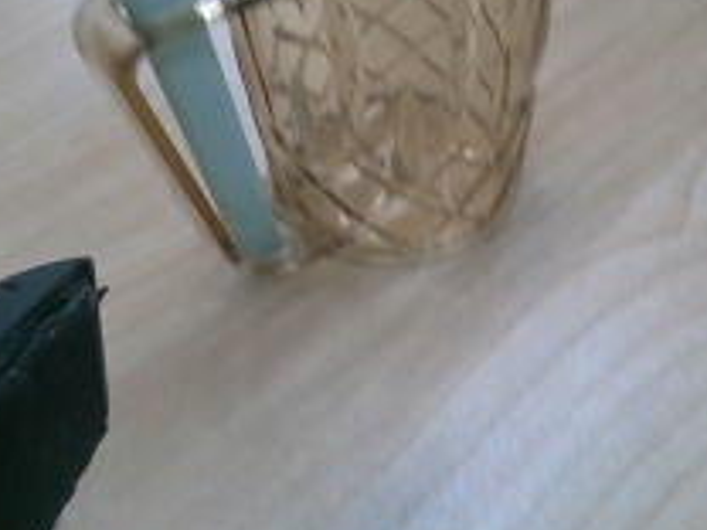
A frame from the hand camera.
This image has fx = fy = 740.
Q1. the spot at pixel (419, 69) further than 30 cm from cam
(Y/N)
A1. N

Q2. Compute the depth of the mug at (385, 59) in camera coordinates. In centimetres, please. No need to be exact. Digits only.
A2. 15

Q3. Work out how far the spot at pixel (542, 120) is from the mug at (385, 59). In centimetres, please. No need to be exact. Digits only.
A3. 9

